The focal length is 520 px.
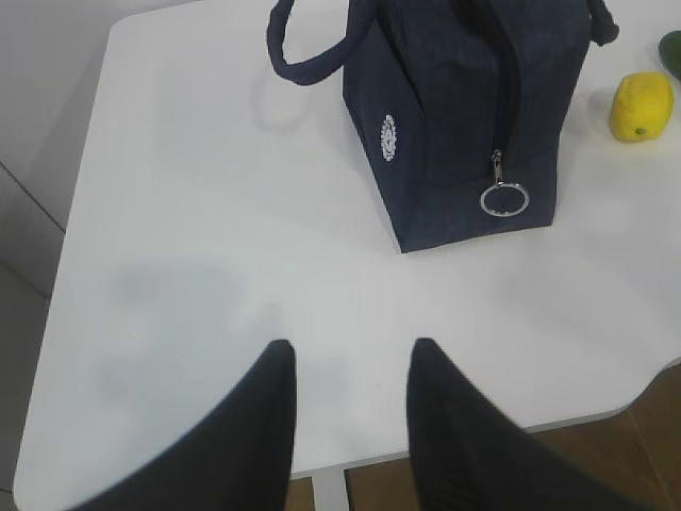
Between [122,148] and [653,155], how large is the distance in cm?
52.1

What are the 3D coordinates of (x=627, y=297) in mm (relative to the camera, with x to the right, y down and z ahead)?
(206, 43, 379)

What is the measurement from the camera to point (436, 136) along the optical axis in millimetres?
325

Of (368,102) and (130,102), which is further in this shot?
(130,102)

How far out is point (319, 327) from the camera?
406mm

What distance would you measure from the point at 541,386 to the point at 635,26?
0.413 meters

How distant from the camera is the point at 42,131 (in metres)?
0.806

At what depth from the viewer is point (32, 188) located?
866 mm

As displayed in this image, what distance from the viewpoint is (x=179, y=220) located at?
49.9 cm

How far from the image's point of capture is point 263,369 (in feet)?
0.330

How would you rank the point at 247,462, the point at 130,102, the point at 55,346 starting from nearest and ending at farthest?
the point at 247,462
the point at 55,346
the point at 130,102

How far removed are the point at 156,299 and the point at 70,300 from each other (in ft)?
0.269

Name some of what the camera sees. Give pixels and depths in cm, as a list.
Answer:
- bag (468, 118): 31.6 cm

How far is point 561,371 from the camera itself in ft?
1.169

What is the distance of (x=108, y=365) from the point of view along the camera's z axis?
16.49 inches

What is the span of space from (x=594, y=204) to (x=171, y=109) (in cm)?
45.2

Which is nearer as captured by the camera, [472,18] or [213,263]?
[472,18]

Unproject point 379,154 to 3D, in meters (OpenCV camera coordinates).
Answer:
(0.033, -0.071, 0.445)
